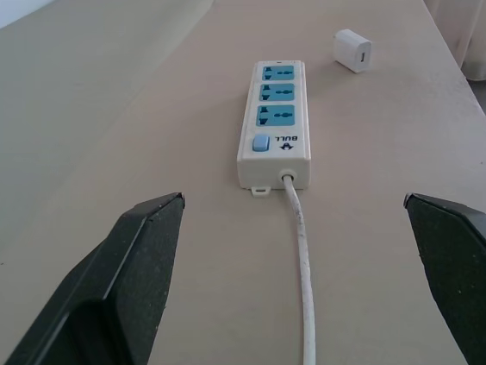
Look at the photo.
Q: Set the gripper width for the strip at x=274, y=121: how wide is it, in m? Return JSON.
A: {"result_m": 0.054}
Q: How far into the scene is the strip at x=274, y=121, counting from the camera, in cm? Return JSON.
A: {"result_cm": 28.1}
